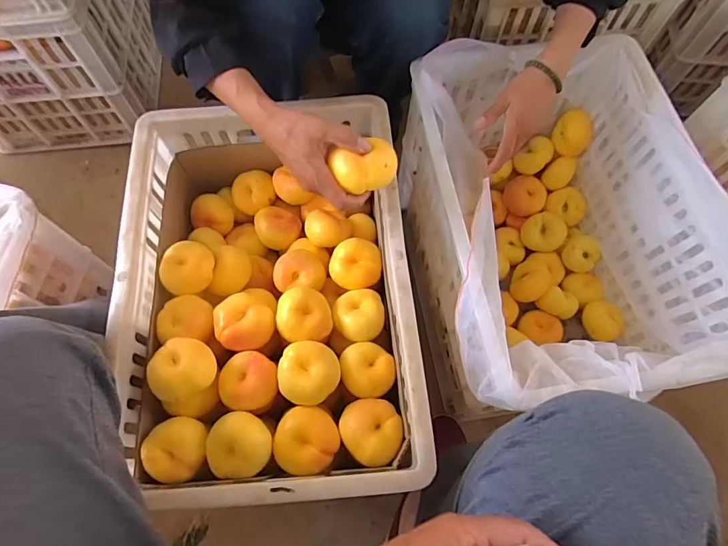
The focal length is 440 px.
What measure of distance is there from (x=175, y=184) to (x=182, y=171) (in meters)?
0.027

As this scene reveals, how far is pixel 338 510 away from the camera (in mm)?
693

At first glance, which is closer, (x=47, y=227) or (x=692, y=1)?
(x=47, y=227)

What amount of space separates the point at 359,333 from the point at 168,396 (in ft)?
0.775

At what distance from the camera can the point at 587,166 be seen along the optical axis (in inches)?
30.94

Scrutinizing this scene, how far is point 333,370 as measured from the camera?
0.533m

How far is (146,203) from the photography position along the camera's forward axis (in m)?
0.579

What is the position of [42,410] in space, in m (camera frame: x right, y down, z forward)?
(-0.224, 0.096, 0.299)

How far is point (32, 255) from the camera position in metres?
0.582

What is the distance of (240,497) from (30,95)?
85.0 centimetres

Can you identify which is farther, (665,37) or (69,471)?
(665,37)

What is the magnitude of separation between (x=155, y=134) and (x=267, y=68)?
189mm

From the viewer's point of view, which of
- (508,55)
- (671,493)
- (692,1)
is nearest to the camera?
(671,493)

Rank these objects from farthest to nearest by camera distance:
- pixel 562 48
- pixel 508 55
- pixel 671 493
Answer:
pixel 508 55 > pixel 562 48 > pixel 671 493

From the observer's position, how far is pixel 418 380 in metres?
0.467

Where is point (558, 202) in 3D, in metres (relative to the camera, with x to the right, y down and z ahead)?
(0.352, -0.128, 0.804)

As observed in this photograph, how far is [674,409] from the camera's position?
82.2 centimetres

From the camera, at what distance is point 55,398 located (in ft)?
1.012

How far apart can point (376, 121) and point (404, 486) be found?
1.516 feet

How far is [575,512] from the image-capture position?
28.8cm

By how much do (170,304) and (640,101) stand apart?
2.342 ft

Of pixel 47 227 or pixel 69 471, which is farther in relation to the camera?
pixel 47 227

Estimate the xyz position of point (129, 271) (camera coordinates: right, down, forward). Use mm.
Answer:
(-283, -2, 520)
